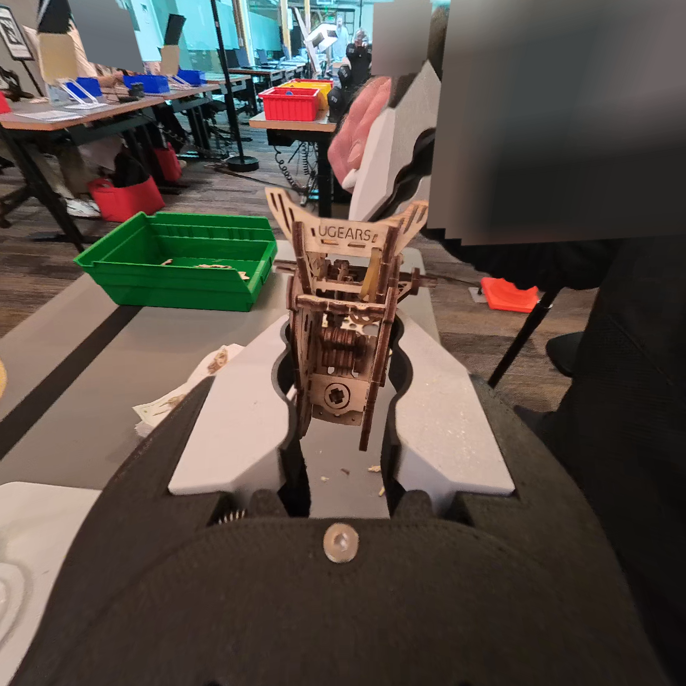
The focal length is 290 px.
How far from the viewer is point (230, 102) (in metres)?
3.220

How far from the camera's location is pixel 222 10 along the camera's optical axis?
4992 mm

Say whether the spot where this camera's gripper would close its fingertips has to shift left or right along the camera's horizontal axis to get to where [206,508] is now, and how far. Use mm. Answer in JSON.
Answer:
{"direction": "left", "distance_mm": 27}

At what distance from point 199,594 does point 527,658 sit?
4.6cm

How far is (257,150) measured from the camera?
411.3cm

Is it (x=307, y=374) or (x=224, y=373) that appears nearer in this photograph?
(x=224, y=373)

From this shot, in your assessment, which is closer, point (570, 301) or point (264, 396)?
point (264, 396)

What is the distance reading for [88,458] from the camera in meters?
0.356

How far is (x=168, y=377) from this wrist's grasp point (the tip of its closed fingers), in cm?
40.3

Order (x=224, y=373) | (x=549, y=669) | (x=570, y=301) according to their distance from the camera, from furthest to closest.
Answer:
(x=570, y=301) > (x=224, y=373) > (x=549, y=669)

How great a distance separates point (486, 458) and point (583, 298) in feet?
7.457

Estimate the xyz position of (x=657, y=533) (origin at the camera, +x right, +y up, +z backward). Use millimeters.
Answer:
(225, -136, -206)

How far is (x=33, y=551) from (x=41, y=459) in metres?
0.111

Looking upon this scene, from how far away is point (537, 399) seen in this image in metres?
1.249

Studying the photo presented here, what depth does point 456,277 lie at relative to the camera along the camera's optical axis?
1902 millimetres

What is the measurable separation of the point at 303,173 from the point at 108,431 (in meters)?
3.508

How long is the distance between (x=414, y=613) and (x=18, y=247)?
3164 millimetres

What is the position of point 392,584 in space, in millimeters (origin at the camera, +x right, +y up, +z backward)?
(8, -37, -44)

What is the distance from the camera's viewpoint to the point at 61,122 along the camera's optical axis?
5.142 feet

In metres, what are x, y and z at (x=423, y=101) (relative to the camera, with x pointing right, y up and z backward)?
(0.042, 0.127, -0.152)

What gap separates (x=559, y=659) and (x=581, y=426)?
0.321 m

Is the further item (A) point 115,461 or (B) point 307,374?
(A) point 115,461

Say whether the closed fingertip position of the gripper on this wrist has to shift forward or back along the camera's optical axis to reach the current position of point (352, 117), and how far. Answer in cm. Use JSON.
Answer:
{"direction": "forward", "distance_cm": 5.1}

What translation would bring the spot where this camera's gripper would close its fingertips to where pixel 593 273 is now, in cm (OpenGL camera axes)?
(30.0, 6.8, -19.3)

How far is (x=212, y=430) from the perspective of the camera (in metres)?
0.074

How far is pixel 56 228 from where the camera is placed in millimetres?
2274

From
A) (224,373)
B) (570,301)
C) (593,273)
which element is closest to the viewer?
(224,373)
